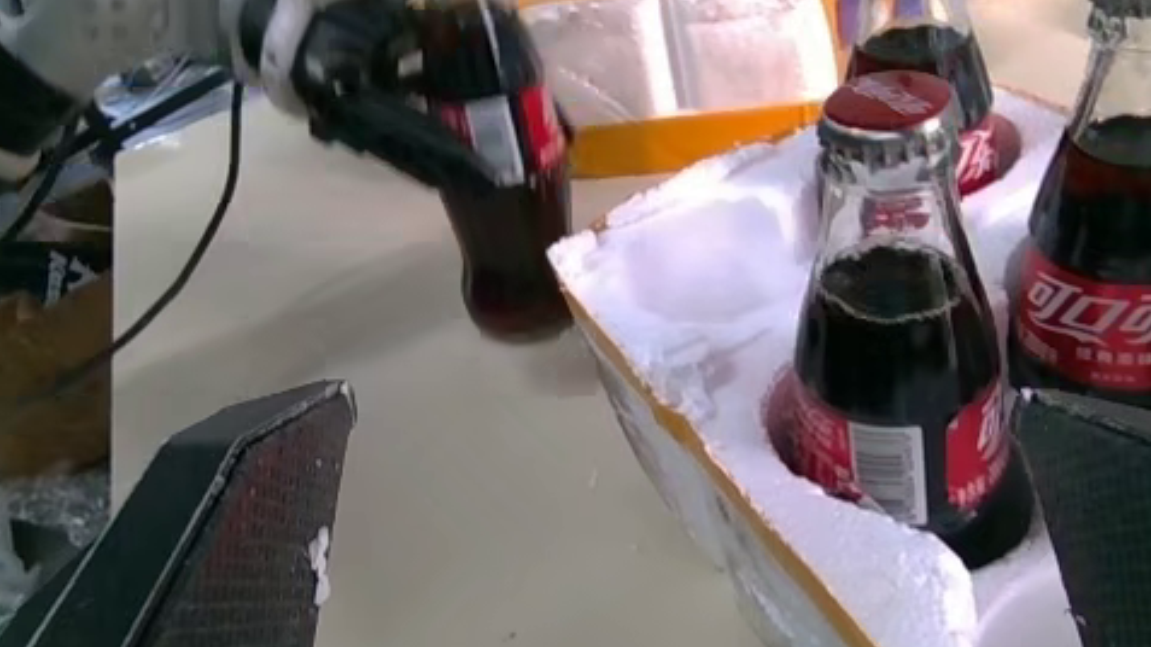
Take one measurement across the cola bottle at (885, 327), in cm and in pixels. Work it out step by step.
Real size ~ 4.4 cm
Edges: (797, 345), (989, 308)
Apparent size = sqrt((989 - 797)**2 + (345 - 308)**2) = 196 px
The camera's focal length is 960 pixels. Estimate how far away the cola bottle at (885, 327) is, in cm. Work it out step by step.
Depth = focal length * real size / apparent size = 960 * 4.4 / 196 = 21.6 cm
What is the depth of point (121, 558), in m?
0.064
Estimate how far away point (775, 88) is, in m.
0.490
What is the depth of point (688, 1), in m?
0.477
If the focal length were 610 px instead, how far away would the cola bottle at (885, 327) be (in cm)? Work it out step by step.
Depth = focal length * real size / apparent size = 610 * 4.4 / 196 = 13.7 cm
